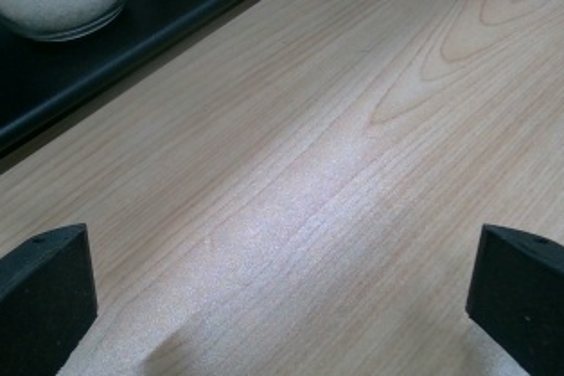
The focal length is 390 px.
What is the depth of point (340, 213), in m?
0.124
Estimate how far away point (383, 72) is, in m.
0.156
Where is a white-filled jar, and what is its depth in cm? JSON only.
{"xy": [45, 20], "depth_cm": 17.0}
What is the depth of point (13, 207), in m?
0.146
